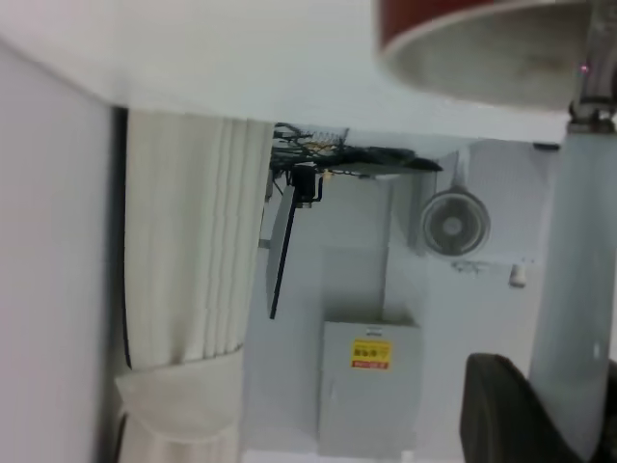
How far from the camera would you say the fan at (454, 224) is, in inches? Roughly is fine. 123 inches.
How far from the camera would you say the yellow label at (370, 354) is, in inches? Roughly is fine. 141 inches.
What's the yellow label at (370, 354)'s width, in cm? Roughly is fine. My estimate is 23 centimetres.
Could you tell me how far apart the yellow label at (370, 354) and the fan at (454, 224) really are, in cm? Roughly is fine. It's about 98 centimetres.
